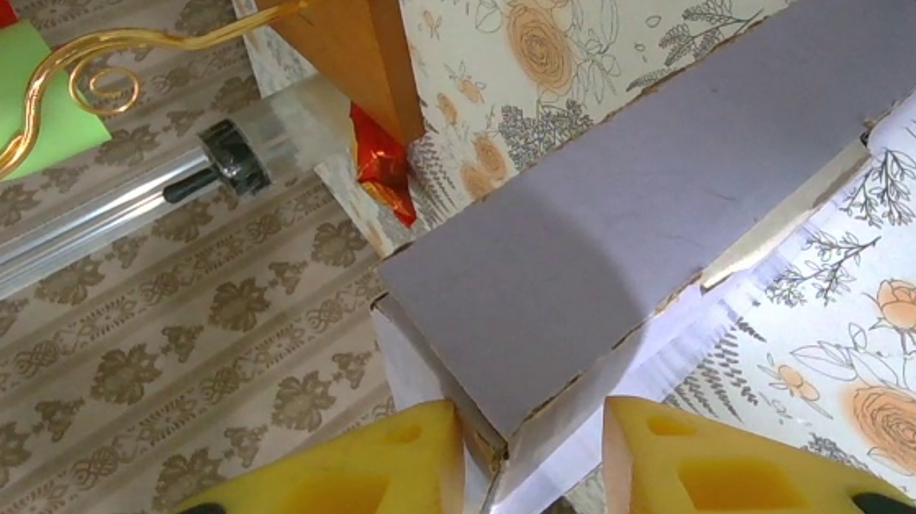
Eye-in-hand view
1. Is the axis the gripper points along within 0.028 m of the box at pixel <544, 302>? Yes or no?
Yes.
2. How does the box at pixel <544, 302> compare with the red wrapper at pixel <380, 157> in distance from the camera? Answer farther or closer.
Closer.
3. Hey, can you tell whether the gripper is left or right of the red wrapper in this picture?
Right.
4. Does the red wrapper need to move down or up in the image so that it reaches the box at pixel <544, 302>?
Down.
